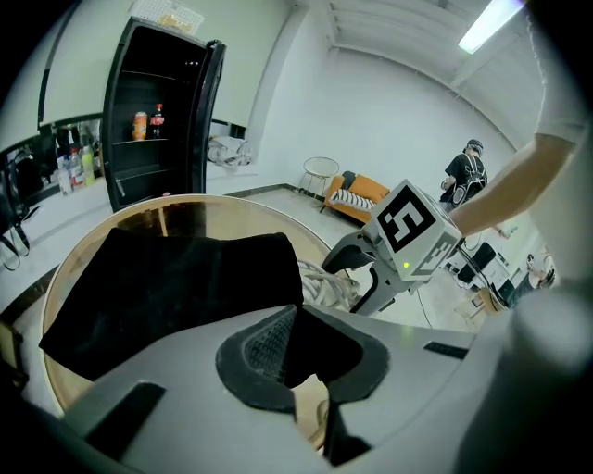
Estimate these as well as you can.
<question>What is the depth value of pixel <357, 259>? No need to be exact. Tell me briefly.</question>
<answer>About 218 millimetres.</answer>
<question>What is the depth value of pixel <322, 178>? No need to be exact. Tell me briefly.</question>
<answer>About 2220 millimetres.</answer>
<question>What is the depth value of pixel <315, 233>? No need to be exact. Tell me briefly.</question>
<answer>About 398 millimetres.</answer>
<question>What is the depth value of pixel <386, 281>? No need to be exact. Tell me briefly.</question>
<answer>About 147 millimetres.</answer>
